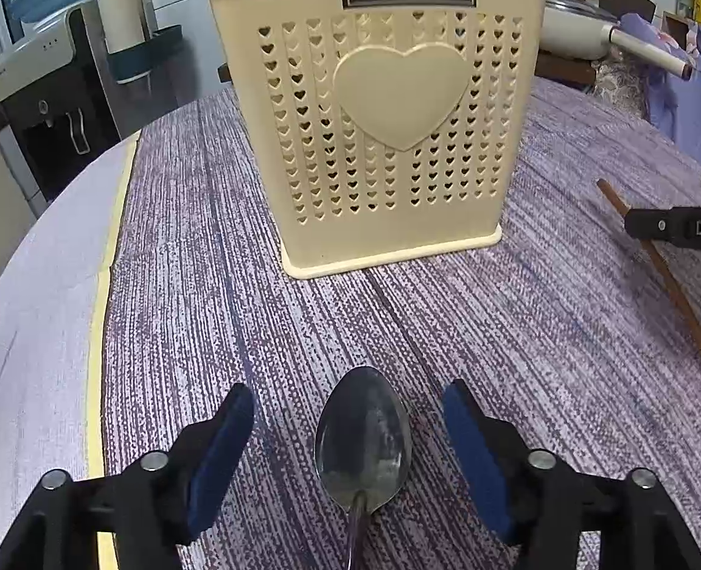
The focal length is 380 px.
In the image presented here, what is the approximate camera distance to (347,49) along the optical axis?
12.0 cm

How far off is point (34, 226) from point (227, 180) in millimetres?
247

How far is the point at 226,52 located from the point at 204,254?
141 millimetres

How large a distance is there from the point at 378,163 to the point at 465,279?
0.260 ft

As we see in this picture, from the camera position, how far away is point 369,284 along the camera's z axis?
200 millimetres

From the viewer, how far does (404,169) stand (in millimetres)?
167

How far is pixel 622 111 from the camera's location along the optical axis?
375 millimetres

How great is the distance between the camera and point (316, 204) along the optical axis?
0.178m

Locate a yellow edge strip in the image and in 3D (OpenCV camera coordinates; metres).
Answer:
(96, 309), at (-0.167, 0.016, 0.205)

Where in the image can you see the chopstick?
(677, 297)

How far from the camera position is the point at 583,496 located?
0.203ft

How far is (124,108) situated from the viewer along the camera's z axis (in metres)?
0.595

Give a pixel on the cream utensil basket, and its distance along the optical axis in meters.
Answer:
(388,126), 0.148 meters

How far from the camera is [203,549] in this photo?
112mm

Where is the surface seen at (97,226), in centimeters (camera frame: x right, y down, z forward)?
(-22.4, -5.2, 27.3)

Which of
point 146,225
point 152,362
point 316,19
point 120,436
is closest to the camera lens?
point 316,19

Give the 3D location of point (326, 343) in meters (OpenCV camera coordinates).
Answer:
(-0.011, 0.028, 0.176)

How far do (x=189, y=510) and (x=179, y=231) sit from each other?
22.7 centimetres

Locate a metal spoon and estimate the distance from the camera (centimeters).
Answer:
(364, 446), 12.1 centimeters

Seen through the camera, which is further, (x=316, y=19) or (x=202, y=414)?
(x=202, y=414)

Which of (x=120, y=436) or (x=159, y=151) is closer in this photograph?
(x=120, y=436)
